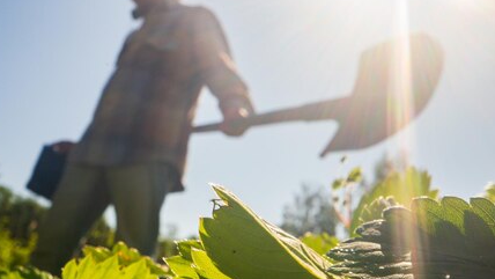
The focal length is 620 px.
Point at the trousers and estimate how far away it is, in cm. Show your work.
Position in the image: (94, 202)
Endpoints: (31, 255), (172, 176)
Size in pixels = √((172 − 31)² + (255 − 176)²) = 162 px
True size ≈ 58.2 cm
Depth = focal length × true size / size in pixels = 620 × 58.2 / 162 = 222.7 cm
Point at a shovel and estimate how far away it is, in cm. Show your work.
Position in the image: (371, 94)
Endpoints: (193, 131), (441, 64)
Size in pixels = √((441 − 193)² + (131 − 64)²) = 257 px
True size ≈ 84.9 cm
Depth = focal length × true size / size in pixels = 620 × 84.9 / 257 = 204.8 cm
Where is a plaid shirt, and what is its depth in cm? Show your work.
Position in the image: (161, 89)
Endpoints: (108, 163), (212, 13)
Size in pixels = √((212 − 108)² + (163 − 13)²) = 183 px
True size ≈ 70.8 cm
Depth = focal length × true size / size in pixels = 620 × 70.8 / 183 = 239.9 cm
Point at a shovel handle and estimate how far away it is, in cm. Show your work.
Position in the image: (289, 115)
Endpoints: (192, 130), (346, 104)
Size in pixels = √((346 − 192)² + (130 − 104)²) = 156 px
True size ≈ 54.4 cm
Depth = focal length × true size / size in pixels = 620 × 54.4 / 156 = 216.2 cm
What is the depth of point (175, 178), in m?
2.484
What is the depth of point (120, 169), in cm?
228.7
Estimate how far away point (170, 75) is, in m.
2.447
